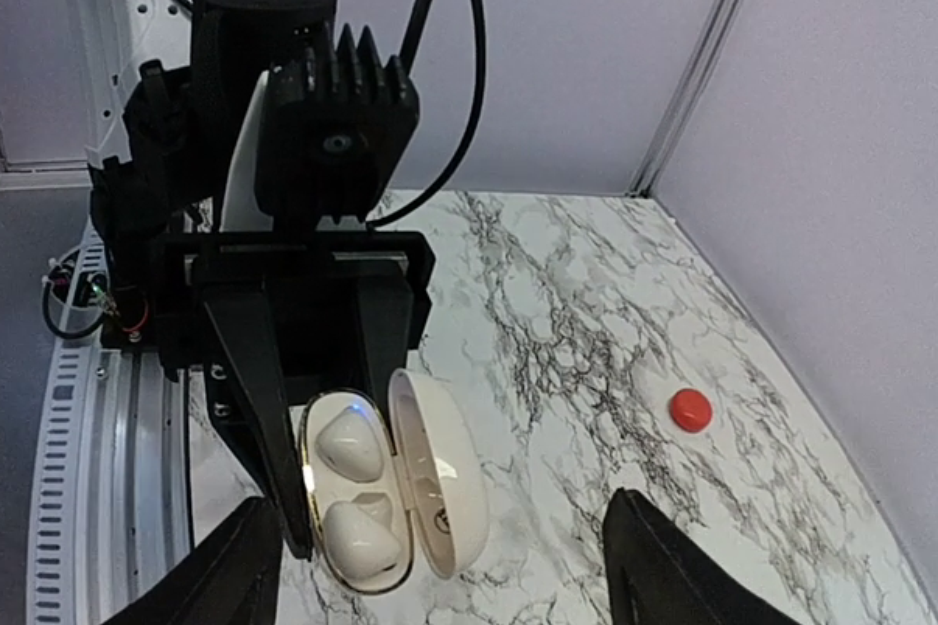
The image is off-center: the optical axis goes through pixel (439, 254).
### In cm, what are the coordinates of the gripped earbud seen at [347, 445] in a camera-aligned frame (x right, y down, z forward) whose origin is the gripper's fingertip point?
(-2.3, -0.7, 2.6)

